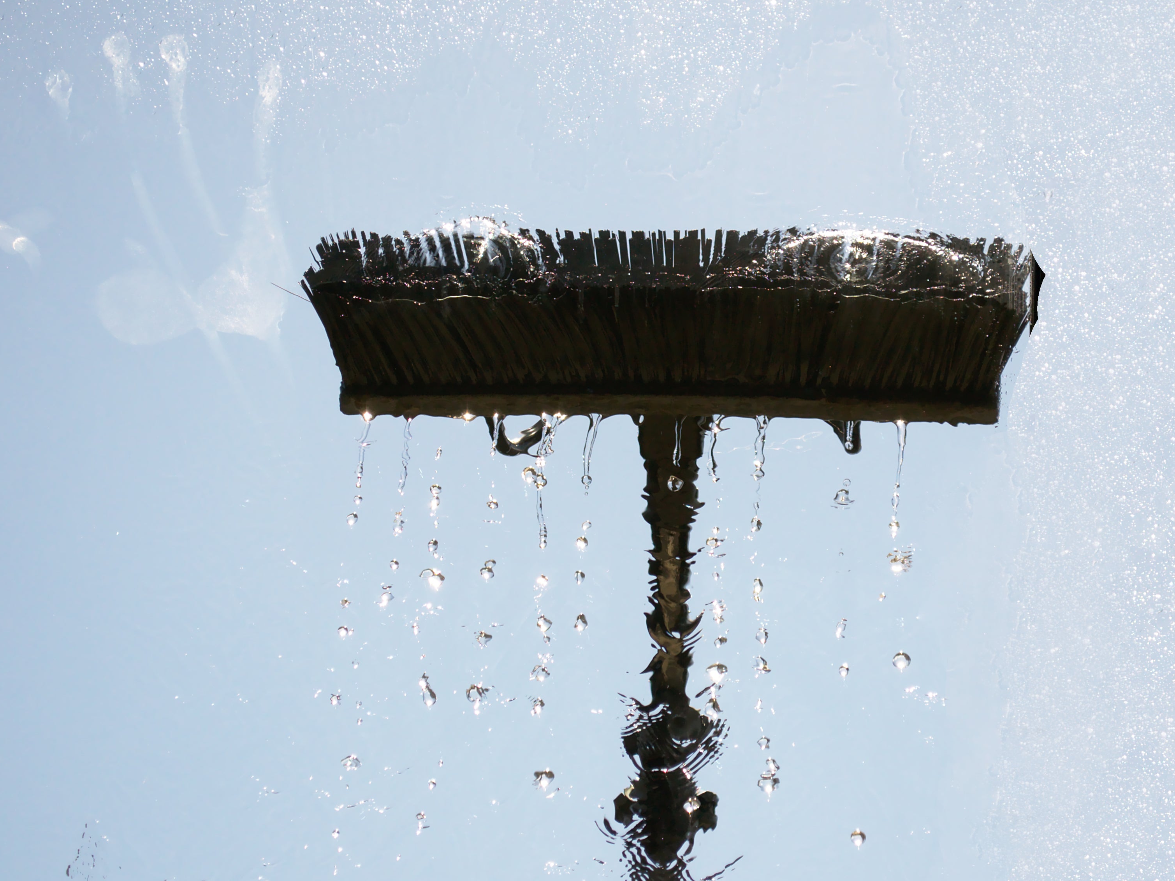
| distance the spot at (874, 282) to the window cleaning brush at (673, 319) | 75 millimeters |
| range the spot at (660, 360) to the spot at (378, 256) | 117 millimeters |
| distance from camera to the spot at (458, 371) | 427 millimeters |
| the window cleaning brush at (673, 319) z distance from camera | 391 millimeters |
